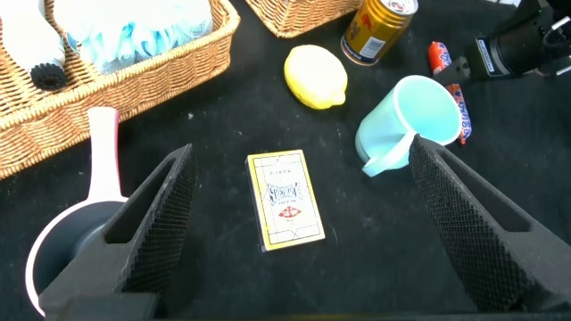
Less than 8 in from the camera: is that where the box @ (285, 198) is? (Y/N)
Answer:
N
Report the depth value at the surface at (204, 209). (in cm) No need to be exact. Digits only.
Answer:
28
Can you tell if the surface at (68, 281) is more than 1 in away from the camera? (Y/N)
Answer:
Y
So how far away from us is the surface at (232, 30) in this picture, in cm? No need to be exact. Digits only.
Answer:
30
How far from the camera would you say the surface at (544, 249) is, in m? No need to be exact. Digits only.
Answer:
0.07
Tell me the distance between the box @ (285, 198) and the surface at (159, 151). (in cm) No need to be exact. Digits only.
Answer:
14
